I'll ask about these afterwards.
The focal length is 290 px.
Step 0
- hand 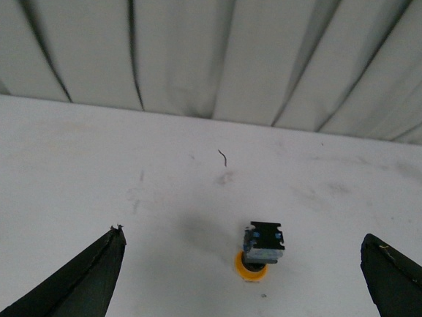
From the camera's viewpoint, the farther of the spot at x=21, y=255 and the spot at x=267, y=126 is the spot at x=267, y=126.
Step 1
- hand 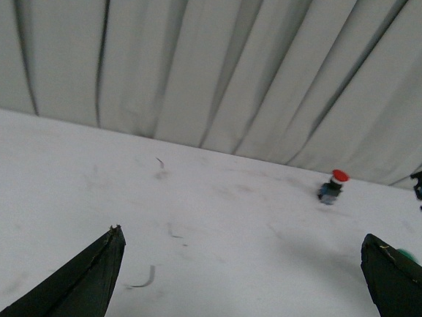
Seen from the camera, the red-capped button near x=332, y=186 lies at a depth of 62.5 cm.
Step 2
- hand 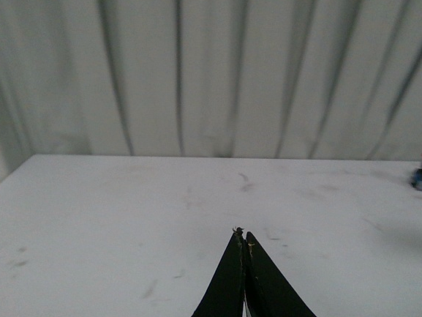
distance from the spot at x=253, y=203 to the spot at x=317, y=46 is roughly 31.8 cm
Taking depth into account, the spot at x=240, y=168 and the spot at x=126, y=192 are 25.8 cm apart.
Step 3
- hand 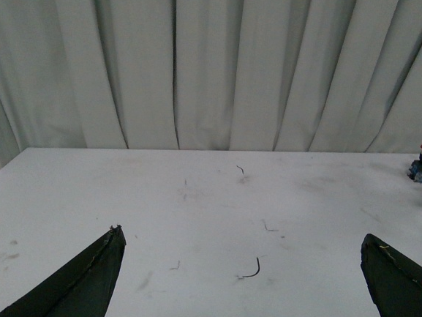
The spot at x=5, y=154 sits 63.9 cm from the camera.
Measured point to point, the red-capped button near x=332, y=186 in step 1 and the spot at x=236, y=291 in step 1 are 34.3 cm apart.
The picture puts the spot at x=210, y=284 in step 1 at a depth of 39.6 cm.
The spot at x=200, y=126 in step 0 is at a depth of 49.9 cm.
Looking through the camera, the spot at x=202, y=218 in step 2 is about 51.8 cm away.
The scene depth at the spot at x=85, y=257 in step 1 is 8.1 cm.
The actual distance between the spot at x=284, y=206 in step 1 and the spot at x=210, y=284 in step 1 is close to 26.4 cm.
